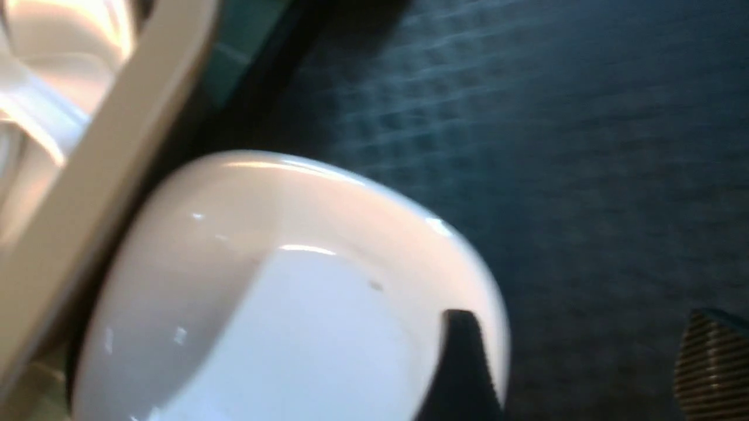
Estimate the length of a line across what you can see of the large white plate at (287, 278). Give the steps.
Real size ≈ 11.4 cm
Edges: (105, 286), (495, 286)
Apparent size = 495 - 105 = 390 px
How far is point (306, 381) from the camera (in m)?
0.17
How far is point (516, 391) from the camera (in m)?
0.17
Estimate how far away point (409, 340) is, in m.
0.17
